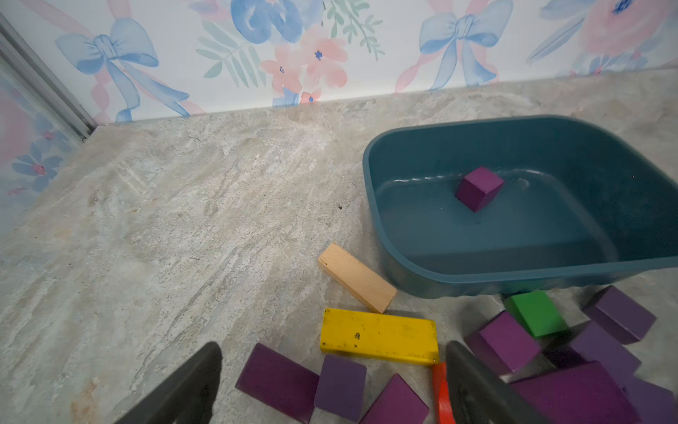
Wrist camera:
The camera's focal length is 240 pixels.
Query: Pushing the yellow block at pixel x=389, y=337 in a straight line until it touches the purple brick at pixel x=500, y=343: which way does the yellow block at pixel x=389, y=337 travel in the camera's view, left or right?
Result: Right.
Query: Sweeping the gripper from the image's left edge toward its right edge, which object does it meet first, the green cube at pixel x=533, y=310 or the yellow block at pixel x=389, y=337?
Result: The yellow block.
